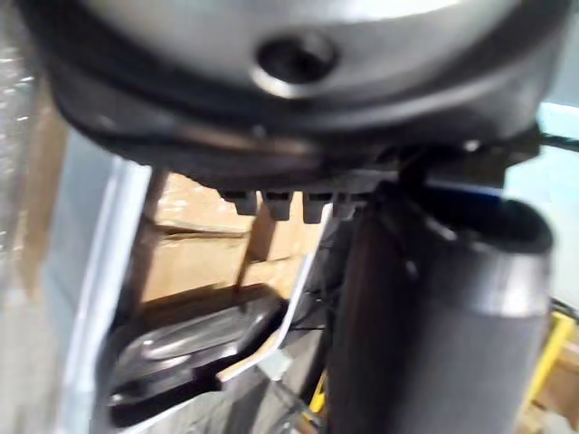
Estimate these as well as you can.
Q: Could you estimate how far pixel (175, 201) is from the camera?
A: Close to 30.0 centimetres.
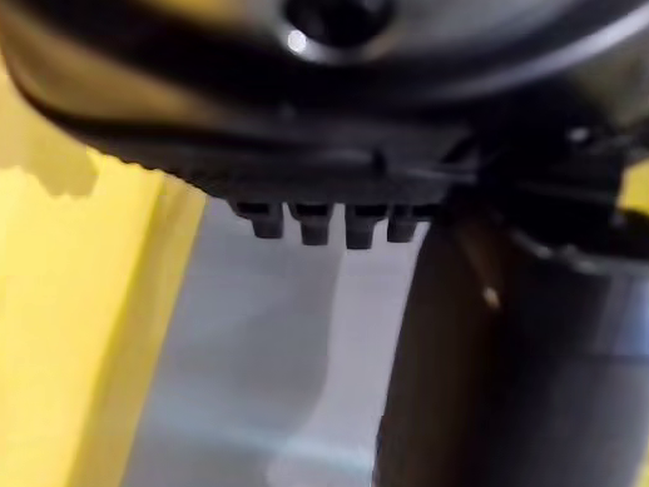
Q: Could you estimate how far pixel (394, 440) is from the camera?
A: Close to 6.5 centimetres.
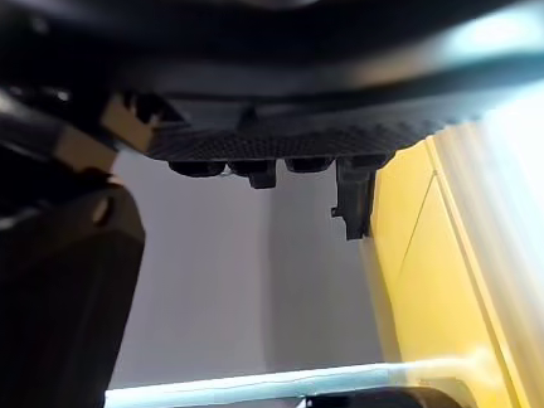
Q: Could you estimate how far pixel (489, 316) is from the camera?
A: Close to 18.7 centimetres.
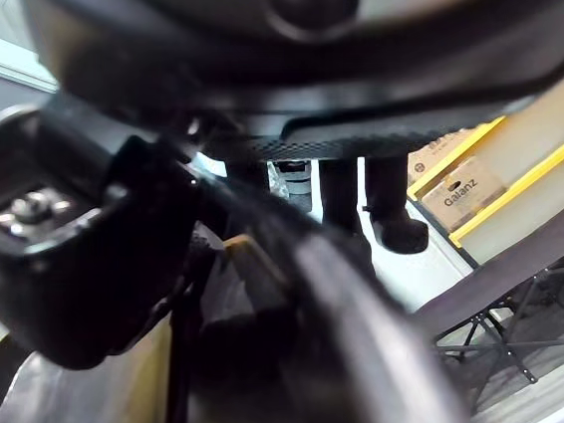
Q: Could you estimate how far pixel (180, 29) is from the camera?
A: Close to 4.6 centimetres.
